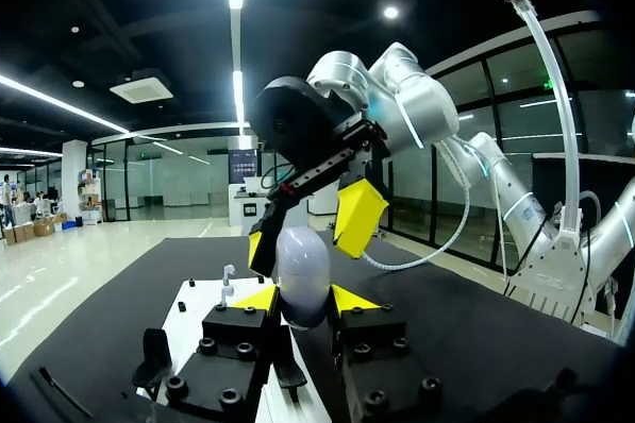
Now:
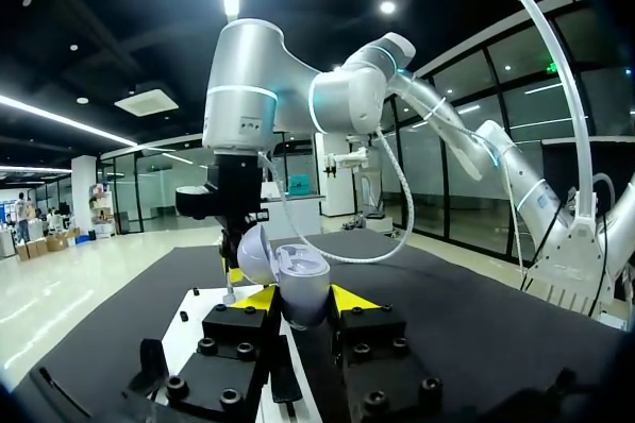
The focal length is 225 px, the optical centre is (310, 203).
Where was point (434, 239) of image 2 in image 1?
[419, 243]
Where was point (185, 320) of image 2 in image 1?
[183, 310]
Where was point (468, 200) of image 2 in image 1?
[455, 207]
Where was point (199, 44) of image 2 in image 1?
[199, 34]
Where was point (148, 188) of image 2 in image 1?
[137, 176]
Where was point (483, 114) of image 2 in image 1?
[476, 124]
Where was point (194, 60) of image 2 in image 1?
[193, 50]
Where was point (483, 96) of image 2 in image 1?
[477, 106]
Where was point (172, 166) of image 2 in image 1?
[162, 155]
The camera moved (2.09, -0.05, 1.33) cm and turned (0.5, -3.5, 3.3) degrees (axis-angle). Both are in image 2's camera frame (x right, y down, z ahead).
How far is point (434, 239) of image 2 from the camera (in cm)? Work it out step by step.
Match in image 1: (419, 243)
Lens distortion: too large to triangulate
Depth: about 253.5 cm
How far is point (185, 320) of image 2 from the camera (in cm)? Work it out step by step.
Match in image 1: (183, 310)
Lens distortion: too large to triangulate
Depth: about 23.7 cm
